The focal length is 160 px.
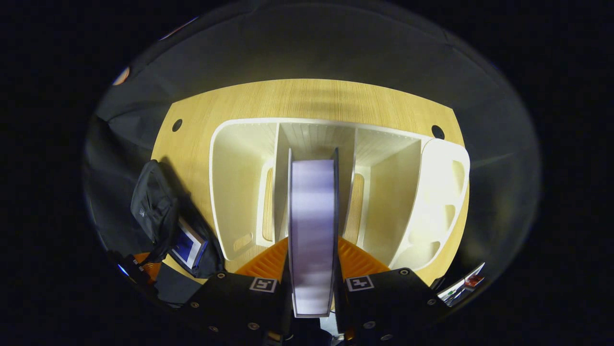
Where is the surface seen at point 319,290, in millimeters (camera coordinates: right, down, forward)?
(10, 115, 103)

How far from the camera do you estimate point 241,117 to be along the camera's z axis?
13.86 inches

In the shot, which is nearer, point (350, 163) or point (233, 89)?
point (350, 163)

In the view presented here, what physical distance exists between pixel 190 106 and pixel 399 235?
700 millimetres

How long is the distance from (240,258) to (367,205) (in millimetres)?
339

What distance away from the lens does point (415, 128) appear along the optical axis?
1.020 ft

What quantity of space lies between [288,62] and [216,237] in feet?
1.714

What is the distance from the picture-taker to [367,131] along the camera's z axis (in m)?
0.143

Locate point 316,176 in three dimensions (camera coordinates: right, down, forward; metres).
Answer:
(0.008, 0.000, 0.129)

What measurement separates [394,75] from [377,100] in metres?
0.096

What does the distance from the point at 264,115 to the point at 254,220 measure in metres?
0.284

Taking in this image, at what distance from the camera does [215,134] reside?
0.496 feet

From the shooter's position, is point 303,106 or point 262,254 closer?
point 262,254

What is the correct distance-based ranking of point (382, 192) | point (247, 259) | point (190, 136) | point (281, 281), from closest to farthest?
point (281, 281), point (382, 192), point (247, 259), point (190, 136)

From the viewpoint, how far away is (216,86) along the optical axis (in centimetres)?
35.5

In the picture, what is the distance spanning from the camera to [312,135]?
0.551 ft

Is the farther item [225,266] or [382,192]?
[225,266]

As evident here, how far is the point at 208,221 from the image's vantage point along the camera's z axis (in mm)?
328

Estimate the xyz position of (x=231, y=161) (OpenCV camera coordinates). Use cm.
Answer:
(-10.9, -2.6, 20.0)

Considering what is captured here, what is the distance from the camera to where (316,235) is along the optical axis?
118 millimetres

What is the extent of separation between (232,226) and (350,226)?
0.228m

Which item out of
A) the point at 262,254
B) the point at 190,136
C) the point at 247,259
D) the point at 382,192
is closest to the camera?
the point at 262,254

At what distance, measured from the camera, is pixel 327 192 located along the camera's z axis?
12.6 cm
